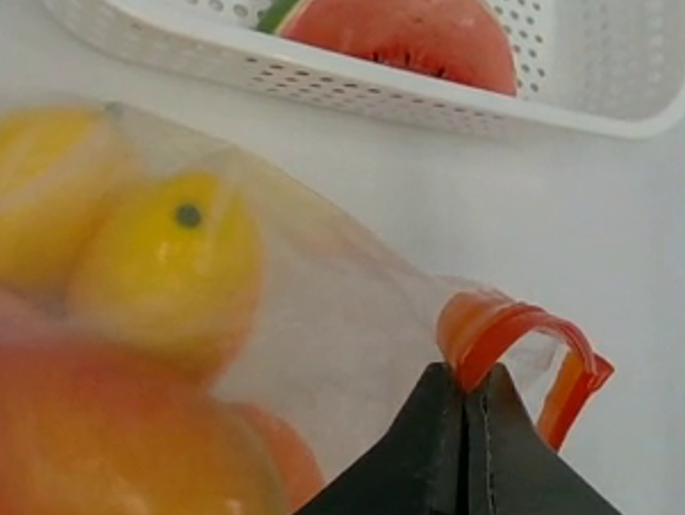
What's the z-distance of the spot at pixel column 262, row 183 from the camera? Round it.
The spot at pixel column 262, row 183 sits about 41 cm away.
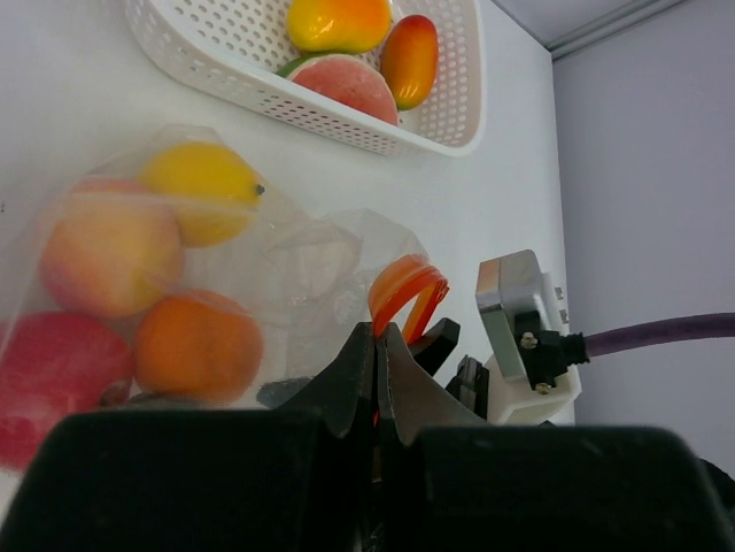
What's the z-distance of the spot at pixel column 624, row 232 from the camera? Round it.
The spot at pixel column 624, row 232 sits about 74 cm away.
